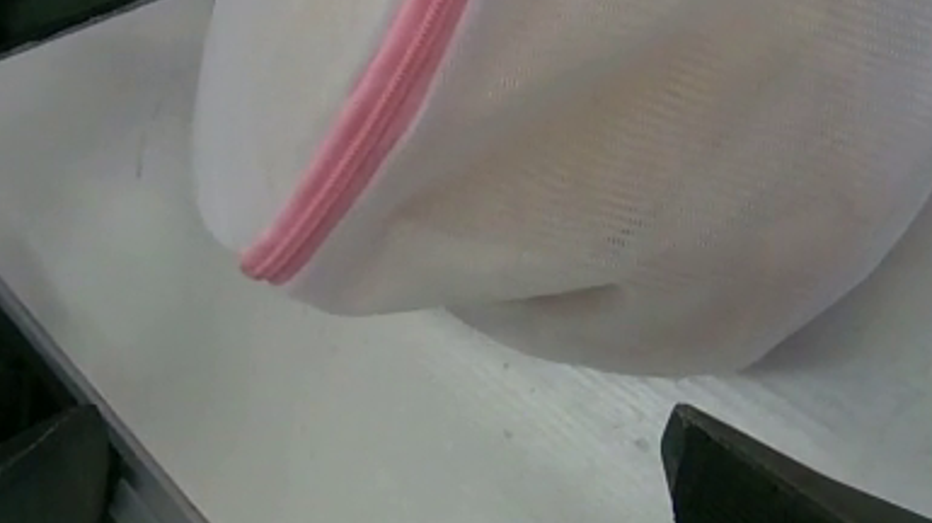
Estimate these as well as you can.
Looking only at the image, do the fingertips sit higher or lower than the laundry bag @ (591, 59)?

Lower.

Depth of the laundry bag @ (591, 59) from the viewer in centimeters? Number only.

17.0

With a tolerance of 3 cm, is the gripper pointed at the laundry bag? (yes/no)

No.

